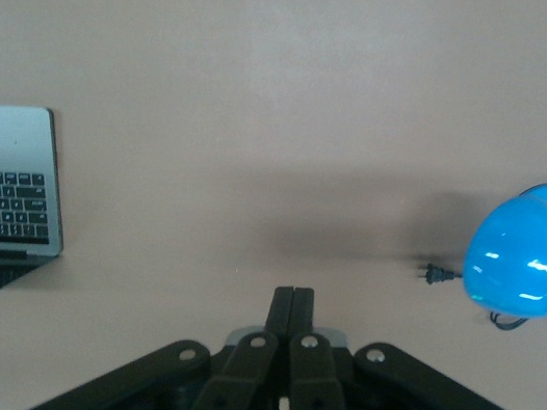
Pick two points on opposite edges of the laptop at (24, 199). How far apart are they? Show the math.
True size ≈ 22.9 cm
Edges: (24, 107), (24, 273)
Size in the image = 273 - 107 = 166 px
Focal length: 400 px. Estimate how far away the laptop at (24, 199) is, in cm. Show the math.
Distance = focal length * true size / size in the image = 400 * 22.9 / 166 = 55.2 cm
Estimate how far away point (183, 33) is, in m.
0.53
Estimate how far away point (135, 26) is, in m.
0.53
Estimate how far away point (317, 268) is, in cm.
58.5
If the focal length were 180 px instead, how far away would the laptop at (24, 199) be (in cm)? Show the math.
Distance = focal length * true size / size in the image = 180 * 22.9 / 166 = 24.8 cm
